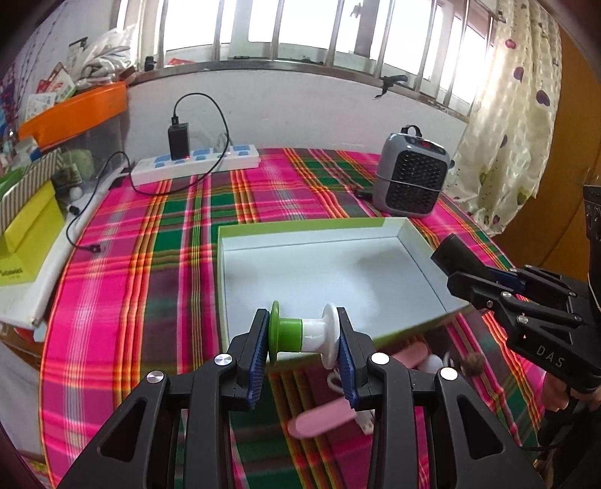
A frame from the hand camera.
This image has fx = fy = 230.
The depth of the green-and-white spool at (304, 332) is 10.0 cm.
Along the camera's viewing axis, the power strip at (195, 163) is 36.3 cm out.
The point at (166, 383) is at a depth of 6.1 cm.
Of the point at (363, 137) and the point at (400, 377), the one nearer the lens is the point at (400, 377).
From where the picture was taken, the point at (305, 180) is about 40.0 cm away.
